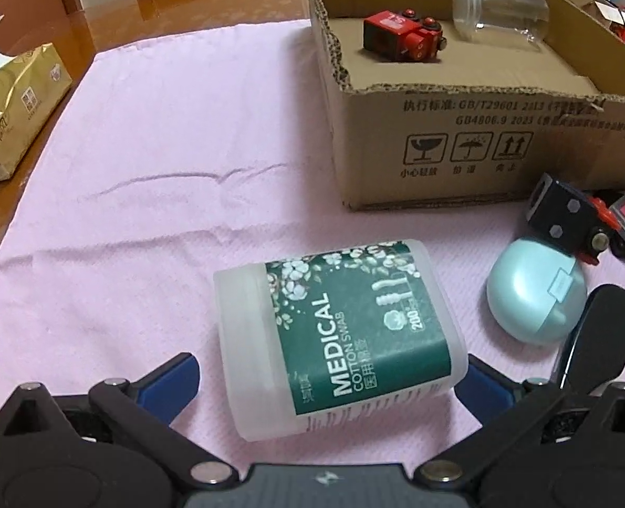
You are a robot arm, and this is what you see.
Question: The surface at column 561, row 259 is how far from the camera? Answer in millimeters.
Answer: 162

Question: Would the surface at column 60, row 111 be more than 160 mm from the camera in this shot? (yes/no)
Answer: Yes.

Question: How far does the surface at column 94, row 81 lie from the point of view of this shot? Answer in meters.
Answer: 0.312

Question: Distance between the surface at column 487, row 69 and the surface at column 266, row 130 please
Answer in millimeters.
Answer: 187

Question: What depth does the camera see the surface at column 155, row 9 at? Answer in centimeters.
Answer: 41.5

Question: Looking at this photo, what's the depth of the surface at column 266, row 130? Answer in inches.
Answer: 9.7

